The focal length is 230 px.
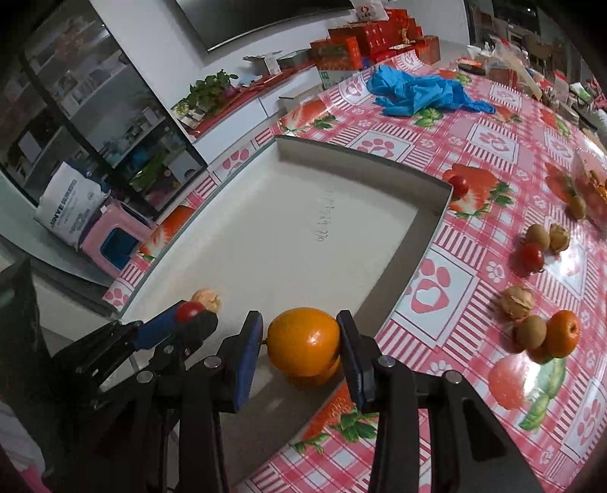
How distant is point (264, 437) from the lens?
0.136 m

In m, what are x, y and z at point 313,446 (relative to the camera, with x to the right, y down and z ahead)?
(0.012, 0.134, 0.126)

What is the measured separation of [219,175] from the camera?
265 millimetres

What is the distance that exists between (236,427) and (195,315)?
0.097 metres

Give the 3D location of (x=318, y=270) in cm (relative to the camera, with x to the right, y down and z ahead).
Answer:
(1.8, 1.0, 19.0)

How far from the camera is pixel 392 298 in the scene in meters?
0.160

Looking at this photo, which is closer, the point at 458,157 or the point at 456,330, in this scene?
the point at 456,330

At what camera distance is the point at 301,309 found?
107 millimetres

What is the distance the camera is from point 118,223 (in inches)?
33.66

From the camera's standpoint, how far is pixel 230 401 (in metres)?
0.062

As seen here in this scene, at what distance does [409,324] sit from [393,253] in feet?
0.190

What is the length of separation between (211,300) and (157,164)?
4.616 feet

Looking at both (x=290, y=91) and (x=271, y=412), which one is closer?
(x=271, y=412)

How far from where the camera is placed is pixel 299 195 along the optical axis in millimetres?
239

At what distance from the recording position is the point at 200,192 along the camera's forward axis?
0.852ft

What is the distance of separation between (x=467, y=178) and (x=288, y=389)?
0.263m

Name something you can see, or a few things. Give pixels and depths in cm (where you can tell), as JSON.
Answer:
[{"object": "papery husked fruit", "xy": [516, 301]}, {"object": "brown round fruit", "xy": [531, 332]}, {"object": "small orange", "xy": [563, 334]}, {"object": "tabletop", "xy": [493, 113]}, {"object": "wide white tray", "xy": [303, 212], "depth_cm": 22.6}, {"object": "crumpled blue bag", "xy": [417, 93], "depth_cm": 24.4}]

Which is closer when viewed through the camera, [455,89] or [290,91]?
[455,89]
